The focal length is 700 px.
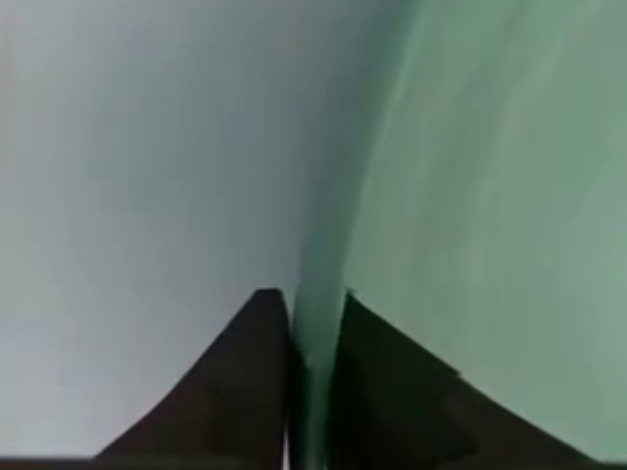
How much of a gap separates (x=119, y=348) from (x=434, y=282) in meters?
0.069

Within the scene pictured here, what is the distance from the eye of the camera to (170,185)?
14.3 centimetres

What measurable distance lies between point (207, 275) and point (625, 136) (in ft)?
0.297

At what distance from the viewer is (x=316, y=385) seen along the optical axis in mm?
95

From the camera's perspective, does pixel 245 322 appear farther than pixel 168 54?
No

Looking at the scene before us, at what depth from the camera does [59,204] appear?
0.443 ft

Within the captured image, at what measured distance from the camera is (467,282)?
13.9 centimetres

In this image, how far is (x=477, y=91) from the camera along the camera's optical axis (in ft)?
0.431

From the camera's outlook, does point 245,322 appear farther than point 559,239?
No

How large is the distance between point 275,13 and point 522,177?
0.059m

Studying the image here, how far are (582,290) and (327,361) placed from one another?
0.080 meters

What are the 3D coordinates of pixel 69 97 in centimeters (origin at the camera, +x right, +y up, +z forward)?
(-4.8, 2.7, 13.0)

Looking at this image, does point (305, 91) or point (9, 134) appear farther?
point (305, 91)

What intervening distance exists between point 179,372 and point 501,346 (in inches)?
2.72

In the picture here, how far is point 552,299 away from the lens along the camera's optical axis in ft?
0.485

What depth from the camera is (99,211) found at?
0.139m

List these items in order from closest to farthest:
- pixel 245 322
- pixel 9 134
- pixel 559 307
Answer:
pixel 245 322 < pixel 9 134 < pixel 559 307

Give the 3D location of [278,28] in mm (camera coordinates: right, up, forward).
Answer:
(-8, 43, 143)

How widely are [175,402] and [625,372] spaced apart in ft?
0.397

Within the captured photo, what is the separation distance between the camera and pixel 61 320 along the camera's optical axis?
0.143 meters

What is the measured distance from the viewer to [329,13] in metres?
0.146

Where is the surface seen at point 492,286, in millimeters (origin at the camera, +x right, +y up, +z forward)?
(34, -10, 142)

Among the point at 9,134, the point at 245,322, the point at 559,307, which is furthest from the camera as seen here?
the point at 559,307
